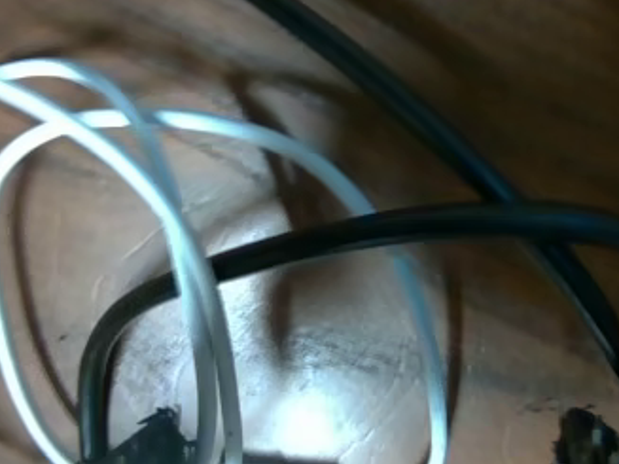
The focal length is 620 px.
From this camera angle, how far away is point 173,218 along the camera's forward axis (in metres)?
0.111

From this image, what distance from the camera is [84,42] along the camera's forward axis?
11.4 centimetres

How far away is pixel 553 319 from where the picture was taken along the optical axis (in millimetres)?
111

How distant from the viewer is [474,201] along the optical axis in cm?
10.3

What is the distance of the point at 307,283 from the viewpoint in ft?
0.386

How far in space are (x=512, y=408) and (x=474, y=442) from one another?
1.1 centimetres

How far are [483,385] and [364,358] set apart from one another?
0.024m

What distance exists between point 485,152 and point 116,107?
2.62 inches

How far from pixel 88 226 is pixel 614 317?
0.331 ft

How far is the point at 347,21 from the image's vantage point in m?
0.104

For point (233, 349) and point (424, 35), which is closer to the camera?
point (424, 35)

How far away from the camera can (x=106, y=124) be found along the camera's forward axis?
115 mm

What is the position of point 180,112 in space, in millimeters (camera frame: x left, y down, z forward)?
(23, -21, 113)

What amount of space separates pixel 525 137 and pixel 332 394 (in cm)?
6.2

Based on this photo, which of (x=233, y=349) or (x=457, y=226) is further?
(x=233, y=349)

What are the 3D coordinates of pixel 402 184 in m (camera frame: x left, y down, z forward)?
(-0.017, -0.008, 0.110)

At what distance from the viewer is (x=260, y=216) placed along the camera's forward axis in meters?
0.116

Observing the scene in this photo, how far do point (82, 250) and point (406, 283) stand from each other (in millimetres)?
64

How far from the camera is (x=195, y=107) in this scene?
0.371ft

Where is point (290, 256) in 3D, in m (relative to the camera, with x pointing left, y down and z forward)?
(0.003, 0.004, 0.110)
